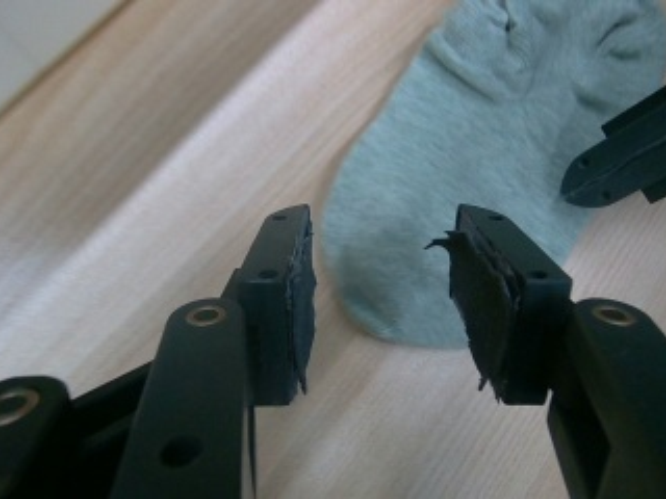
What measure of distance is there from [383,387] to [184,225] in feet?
0.26

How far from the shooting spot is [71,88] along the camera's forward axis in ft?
0.45

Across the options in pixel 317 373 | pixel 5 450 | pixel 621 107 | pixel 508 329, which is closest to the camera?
pixel 5 450

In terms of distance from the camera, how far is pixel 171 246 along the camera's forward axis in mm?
136

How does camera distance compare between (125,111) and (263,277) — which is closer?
(263,277)

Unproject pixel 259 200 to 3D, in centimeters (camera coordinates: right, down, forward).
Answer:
(-2.3, -1.5, 14.1)

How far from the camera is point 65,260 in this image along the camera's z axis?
0.431ft

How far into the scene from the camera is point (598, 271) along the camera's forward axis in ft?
0.50

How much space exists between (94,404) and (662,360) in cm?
8.1

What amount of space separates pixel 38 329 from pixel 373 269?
0.10 metres

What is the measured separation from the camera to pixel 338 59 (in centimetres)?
15.1

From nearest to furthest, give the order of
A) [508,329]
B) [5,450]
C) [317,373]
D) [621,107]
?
[5,450], [508,329], [317,373], [621,107]

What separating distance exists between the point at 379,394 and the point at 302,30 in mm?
121

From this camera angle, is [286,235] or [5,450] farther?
[286,235]

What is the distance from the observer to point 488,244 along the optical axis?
9.0 cm

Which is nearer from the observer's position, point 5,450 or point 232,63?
point 5,450

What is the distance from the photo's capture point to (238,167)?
142 mm

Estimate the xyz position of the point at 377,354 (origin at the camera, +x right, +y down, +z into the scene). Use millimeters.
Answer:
(14, 32, 139)

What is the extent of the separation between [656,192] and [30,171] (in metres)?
0.18

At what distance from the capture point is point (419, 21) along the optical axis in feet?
0.52

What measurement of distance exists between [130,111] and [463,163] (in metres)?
0.10

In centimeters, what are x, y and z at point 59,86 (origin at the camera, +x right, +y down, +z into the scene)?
(-8.2, -4.9, 13.8)

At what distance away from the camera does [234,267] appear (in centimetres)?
13.7
